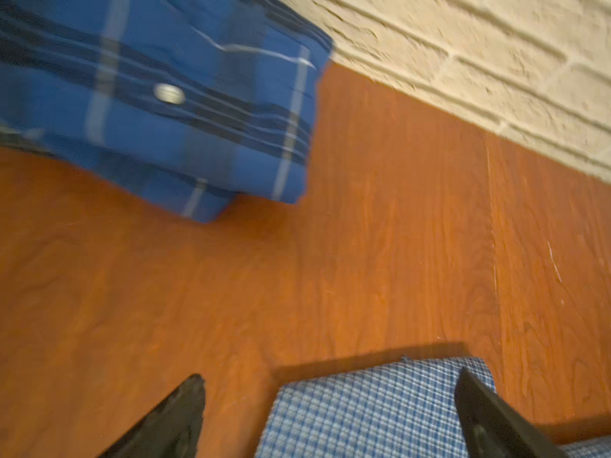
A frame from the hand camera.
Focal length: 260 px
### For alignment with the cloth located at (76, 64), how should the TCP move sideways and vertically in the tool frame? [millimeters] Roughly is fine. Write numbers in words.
One hundred fifty-six millimetres left; one hundred six millimetres up

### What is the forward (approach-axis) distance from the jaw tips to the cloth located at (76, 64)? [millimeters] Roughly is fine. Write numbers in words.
One hundred twenty-seven millimetres

